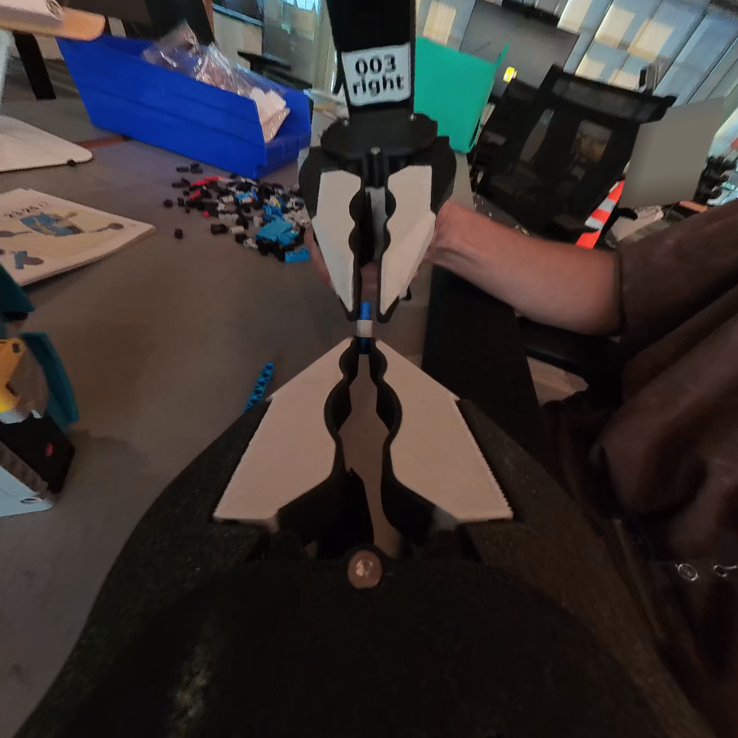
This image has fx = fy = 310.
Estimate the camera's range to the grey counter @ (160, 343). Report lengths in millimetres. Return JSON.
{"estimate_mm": 227}
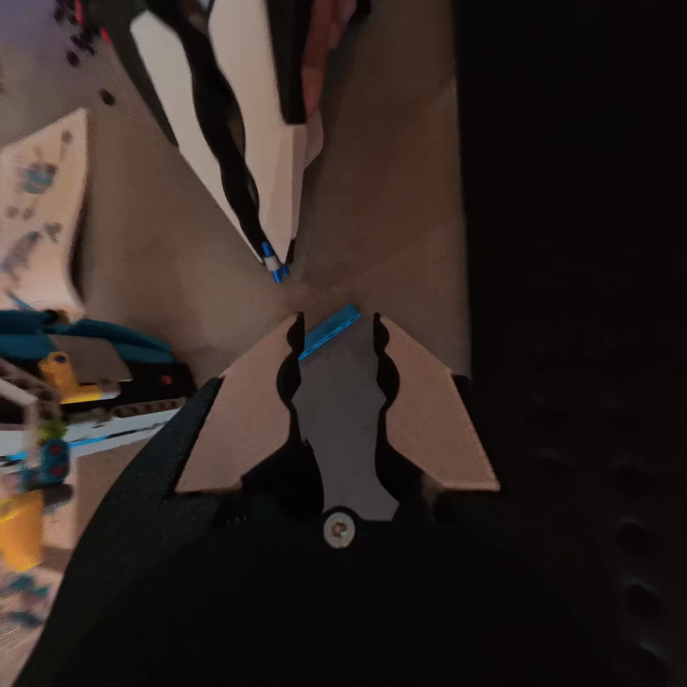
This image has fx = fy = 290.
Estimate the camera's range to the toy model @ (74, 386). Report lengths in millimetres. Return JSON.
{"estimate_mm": 126}
